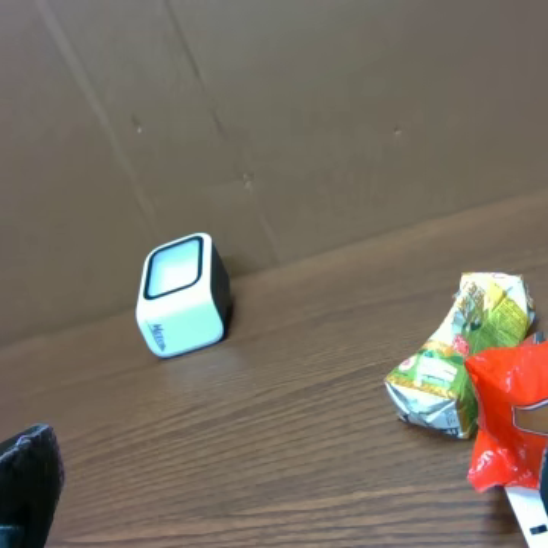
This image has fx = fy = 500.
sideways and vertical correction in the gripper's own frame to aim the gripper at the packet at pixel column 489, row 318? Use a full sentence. In the gripper's frame, pointing the fingers straight at the packet at pixel column 489, row 318 calls for a shift of 5.2 inches right and 4.1 inches down.
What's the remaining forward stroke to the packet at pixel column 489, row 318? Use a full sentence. For the fingertips to be even with the packet at pixel column 489, row 318, the arm must advance 9.2 inches.
